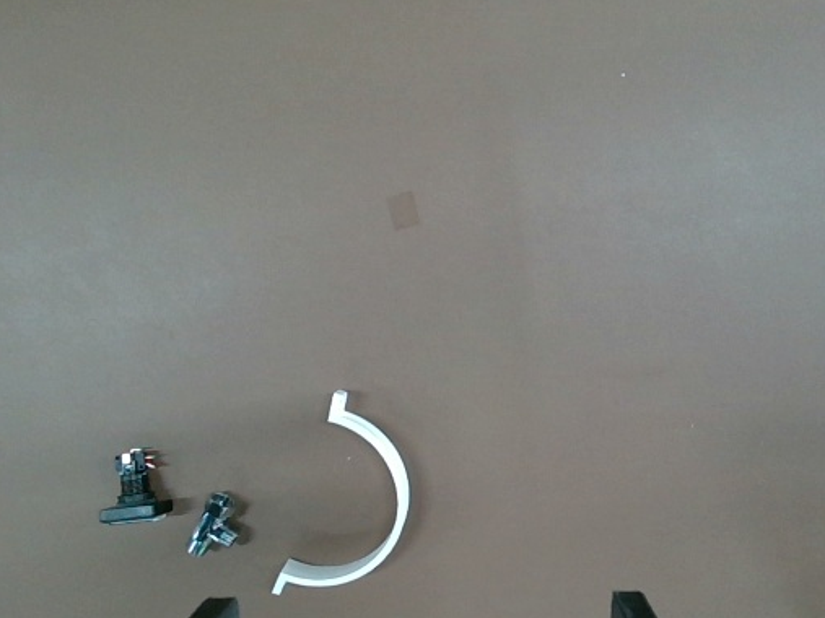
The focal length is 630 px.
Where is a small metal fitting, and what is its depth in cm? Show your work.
Pixel: (212, 530)
Endpoints: (201, 520), (236, 537)
Size in the image = sqrt((236 - 201)^2 + (537 - 520)^2) = 39 px
Physical size ≈ 3.4 cm
Distance from the camera = focal length * physical size / size in the image = 630 * 3.4 / 39 = 54.9 cm
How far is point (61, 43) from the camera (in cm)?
52.8
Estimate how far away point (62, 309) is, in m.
0.56
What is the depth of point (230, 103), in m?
0.53
